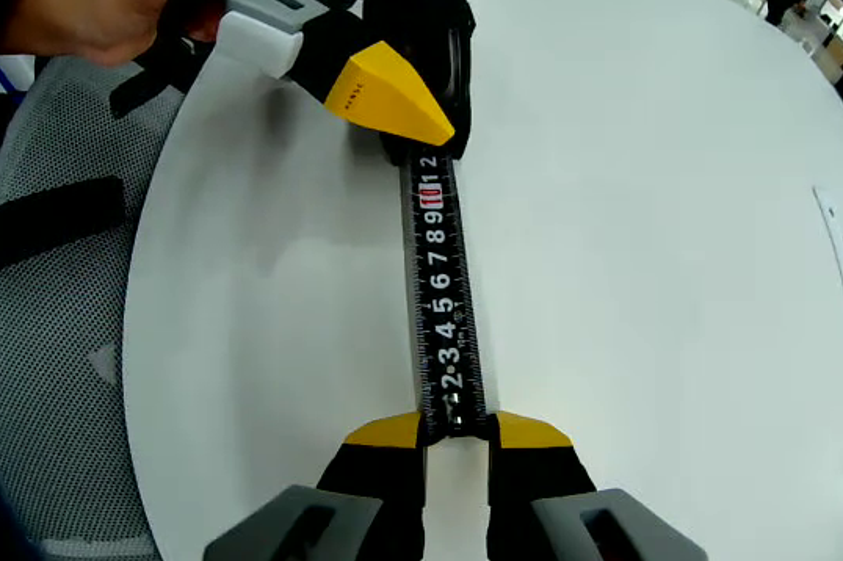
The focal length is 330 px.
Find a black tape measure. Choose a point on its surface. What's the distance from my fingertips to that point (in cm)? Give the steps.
Where the fingertips would meet: at (469, 399), depth ≈ 12.5 cm
Black tape measure: at (452, 398), depth ≈ 10.7 cm
Ahead = object depth − fingertip depth = 10.7 − 12.5 = -1.8 cm
Right of the fingertips ≈ -0.7 cm
Down from the fingertips ≈ -0.9 cm
Straight-line distance = √(ahead² + right² + down²) = √((-1.8)² + (-0.7)² + (-0.9)²) = 2.1 cm
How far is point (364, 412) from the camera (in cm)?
13.3
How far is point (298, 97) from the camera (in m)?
0.196
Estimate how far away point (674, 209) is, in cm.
16.5
